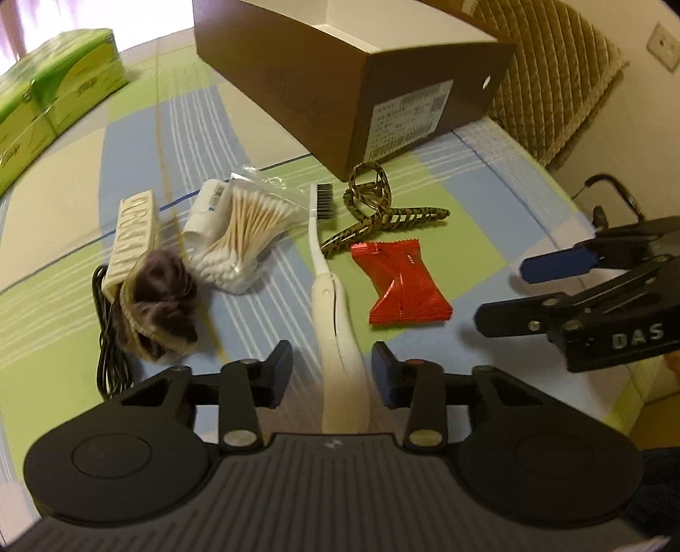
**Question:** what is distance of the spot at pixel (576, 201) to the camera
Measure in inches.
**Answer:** 20.1 in.

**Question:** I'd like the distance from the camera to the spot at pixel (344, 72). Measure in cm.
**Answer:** 17.4 cm.

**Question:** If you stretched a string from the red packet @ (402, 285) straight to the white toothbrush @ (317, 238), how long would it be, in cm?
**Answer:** 6.2 cm.

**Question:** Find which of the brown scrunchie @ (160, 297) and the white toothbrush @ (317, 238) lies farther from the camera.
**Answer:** The white toothbrush.

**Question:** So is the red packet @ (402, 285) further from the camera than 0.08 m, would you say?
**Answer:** Yes.

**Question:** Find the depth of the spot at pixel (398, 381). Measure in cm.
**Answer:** 9.5 cm.

